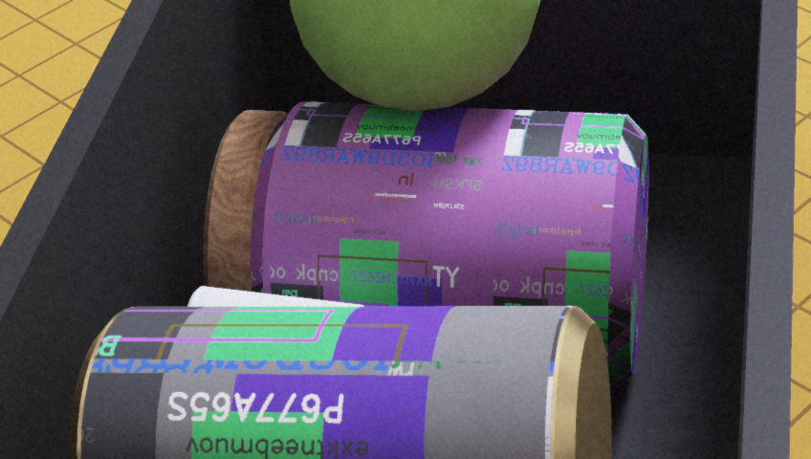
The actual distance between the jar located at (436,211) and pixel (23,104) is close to 26.3cm.
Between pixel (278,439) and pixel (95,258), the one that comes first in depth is pixel (278,439).
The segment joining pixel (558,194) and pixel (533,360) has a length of 11.9cm.
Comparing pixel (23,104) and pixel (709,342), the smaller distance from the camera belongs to pixel (709,342).
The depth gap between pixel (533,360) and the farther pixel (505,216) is 11.2cm.
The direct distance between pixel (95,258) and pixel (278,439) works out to 11.4cm.
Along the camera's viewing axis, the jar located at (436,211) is 51.2cm out.
